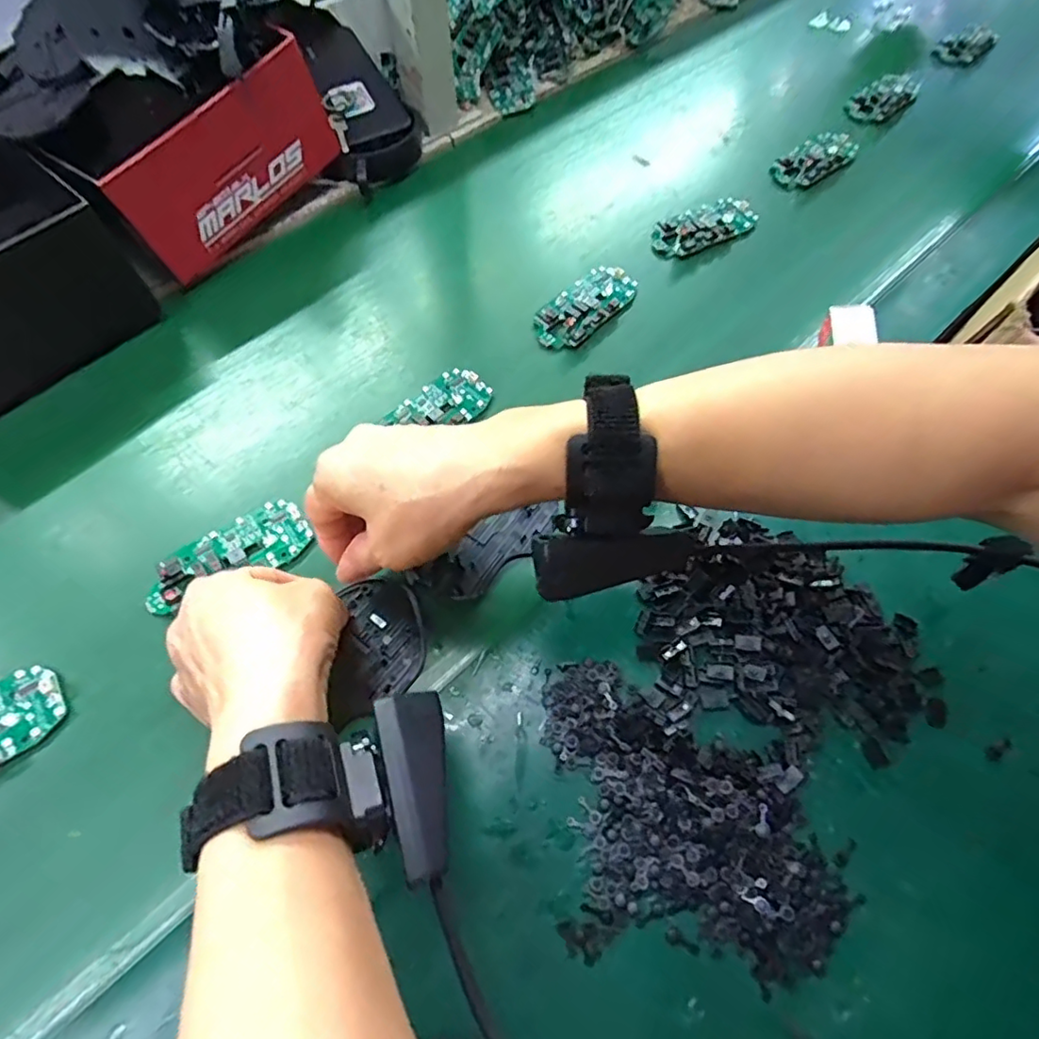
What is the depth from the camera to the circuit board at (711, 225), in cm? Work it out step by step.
Opposite edges: (651, 247), (752, 209)
Actual size across the line of sight ≈ 9.5 cm
Apparent size = √((752 − 651)² + (247 − 209)²) = 108 px
Focal length ≈ 580 px
Distance = focal length × actual size ÷ apparent size = 580 × 9.5 ÷ 108 = 51.0 cm
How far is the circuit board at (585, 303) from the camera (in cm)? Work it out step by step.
Opposite edges: (539, 344), (626, 274)
Actual size across the line of sight ≈ 8.9 cm
Apparent size = √((626 − 539)² + (344 − 274)²) = 112 px
Distance = focal length × actual size ÷ apparent size = 580 × 8.9 ÷ 112 = 46.1 cm
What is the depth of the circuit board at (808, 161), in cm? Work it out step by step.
Opposite edges: (775, 183), (852, 138)
Actual size across the line of sight ≈ 8.8 cm
Apparent size = √((852 − 775)² + (183 − 138)²) = 89 px
Distance = focal length × actual size ÷ apparent size = 580 × 8.8 ÷ 89 = 57.3 cm
